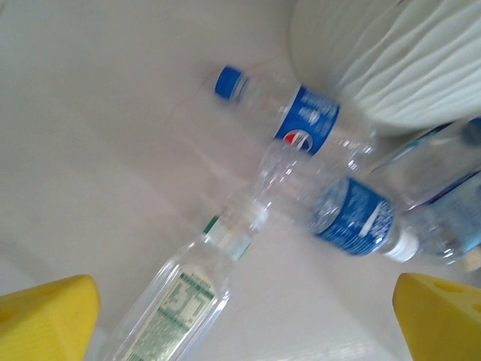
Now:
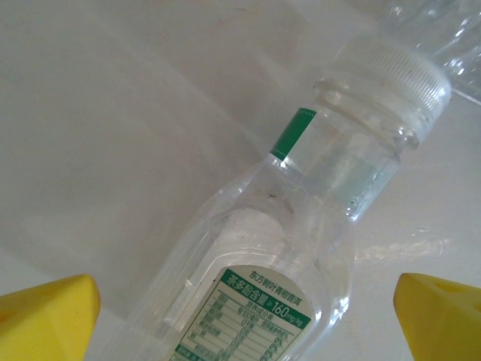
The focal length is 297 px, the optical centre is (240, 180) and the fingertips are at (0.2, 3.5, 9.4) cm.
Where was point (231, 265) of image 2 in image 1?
[184, 271]
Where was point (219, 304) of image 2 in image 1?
[178, 287]
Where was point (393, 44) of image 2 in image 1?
[245, 195]
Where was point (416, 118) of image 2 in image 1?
[257, 222]
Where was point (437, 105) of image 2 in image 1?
[263, 218]
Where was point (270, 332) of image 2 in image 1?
[197, 300]
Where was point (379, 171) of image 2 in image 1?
[244, 241]
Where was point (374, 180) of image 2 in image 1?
[242, 244]
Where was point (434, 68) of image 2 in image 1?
[259, 205]
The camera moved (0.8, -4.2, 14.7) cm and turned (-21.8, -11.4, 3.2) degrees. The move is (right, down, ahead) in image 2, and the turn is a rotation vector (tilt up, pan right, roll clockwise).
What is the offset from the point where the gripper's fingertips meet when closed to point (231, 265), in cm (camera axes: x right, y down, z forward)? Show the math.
Same point in image 1: (184, 271)
Lens distortion: small
With the camera's turn undone = (184, 271) rotated by (21.8, 11.4, -3.2) degrees = (247, 156)
Disparity in y = 156 - 265 = -109 px
Pixels from centre = 156 - 180 = -24 px
Depth = (focal length * move down - pixels from centre * move ahead) / disparity = (297 * (-4.2) - (-24) * 14.7) / (-109) = (-1247.4 - (-352.8)) / (-109) = -894.6 / (-109) = 8.2 cm
Right of the camera = (x - centre x) * depth / focal length = (231 - 240) * 8.2 / 297 = -0.2 cm
Down from the camera = (y - centre y) * depth / focal length = (265 - 180) * 8.2 / 297 = 2.3 cm
Offset = (right, down, depth) - fingertips = (-0.2, 2.3, 8.2) - (0.2, 3.5, 9.4) = (-0.4, -1.2, -1.2) cm
Is that point where the fingertips would close? maybe
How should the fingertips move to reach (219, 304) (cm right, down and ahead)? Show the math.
Same point in image 1: (178, 287)
Lens distortion: small
With the camera's turn undone = (178, 287) rotated by (21.8, 11.4, -3.2) degrees = (243, 170)
Disparity in y = 170 - 304 = -134 px
Pixels from centre = 170 - 180 = -10 px
Depth = (focal length * move down - pixels from centre * move ahead) / disparity = (297 * (-4.2) - (-10) * 14.7) / (-134) = (-1247.4 - (-147)) / (-134) = -1100.4 / (-134) = 8.2 cm
Right of the camera = (x - centre x) * depth / focal length = (219 - 240) * 8.2 / 297 = -0.6 cm
Down from the camera = (y - centre y) * depth / focal length = (304 - 180) * 8.2 / 297 = 3.4 cm
Offset = (right, down, depth) - fingertips = (-0.6, 3.4, 8.2) - (0.2, 3.5, 9.4) = (-0.8, -0.1, -1.2) cm
Is that point where the fingertips would close? yes
